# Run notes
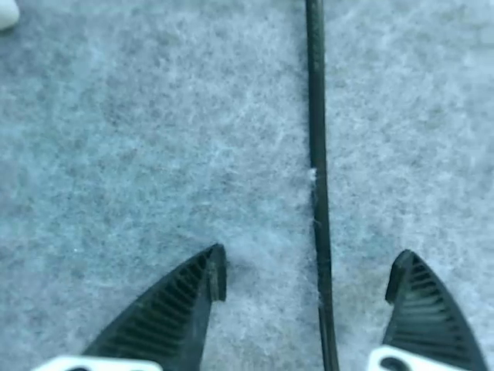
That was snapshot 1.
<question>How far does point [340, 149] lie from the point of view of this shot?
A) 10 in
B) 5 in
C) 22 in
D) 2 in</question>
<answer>B) 5 in</answer>
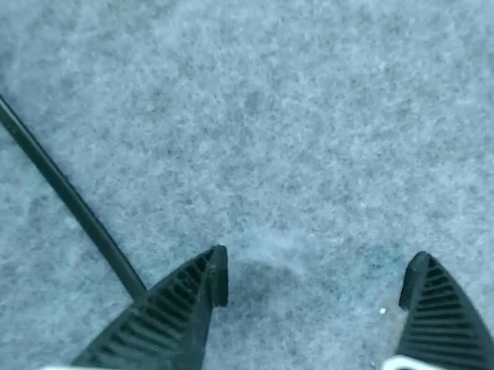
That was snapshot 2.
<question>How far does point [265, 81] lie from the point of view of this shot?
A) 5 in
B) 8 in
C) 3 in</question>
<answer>A) 5 in</answer>
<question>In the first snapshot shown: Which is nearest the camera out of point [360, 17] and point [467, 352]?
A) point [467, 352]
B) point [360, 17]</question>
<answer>A) point [467, 352]</answer>
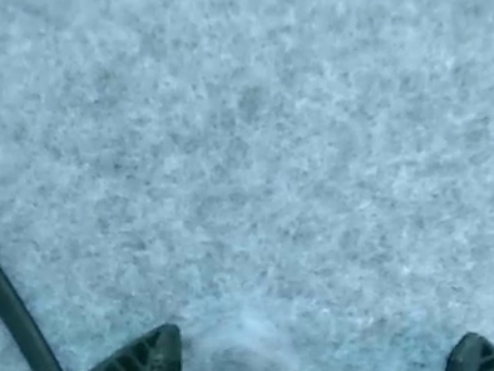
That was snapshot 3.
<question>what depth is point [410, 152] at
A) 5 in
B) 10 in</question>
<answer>A) 5 in</answer>
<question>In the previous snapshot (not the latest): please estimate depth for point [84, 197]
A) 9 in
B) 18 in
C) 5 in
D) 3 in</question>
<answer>C) 5 in</answer>
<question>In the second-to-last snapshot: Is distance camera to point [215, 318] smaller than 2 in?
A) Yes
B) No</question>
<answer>B) No</answer>
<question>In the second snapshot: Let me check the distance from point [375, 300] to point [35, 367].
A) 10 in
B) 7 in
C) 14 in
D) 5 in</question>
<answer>D) 5 in</answer>
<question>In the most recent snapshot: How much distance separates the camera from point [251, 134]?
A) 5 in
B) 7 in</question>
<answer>A) 5 in</answer>
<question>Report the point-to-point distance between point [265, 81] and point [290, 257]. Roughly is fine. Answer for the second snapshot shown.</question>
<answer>2 in</answer>
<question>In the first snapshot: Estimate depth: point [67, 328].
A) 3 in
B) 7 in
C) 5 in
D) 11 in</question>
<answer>C) 5 in</answer>
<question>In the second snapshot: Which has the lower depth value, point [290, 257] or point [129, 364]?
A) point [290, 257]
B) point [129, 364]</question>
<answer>B) point [129, 364]</answer>
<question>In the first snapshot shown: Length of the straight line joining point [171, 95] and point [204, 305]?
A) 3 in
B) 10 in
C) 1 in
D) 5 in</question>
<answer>A) 3 in</answer>
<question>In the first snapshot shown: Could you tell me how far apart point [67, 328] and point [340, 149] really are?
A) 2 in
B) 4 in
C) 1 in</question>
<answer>B) 4 in</answer>
